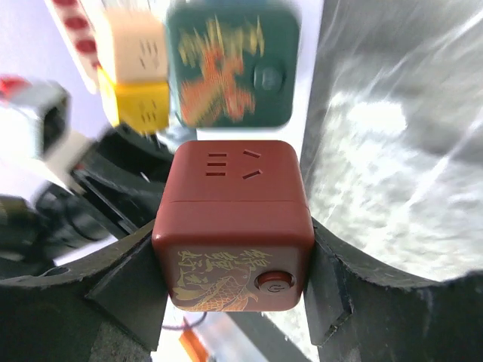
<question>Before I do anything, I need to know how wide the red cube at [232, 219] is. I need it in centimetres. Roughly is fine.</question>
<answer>The red cube at [232, 219] has a width of 5 cm.</answer>
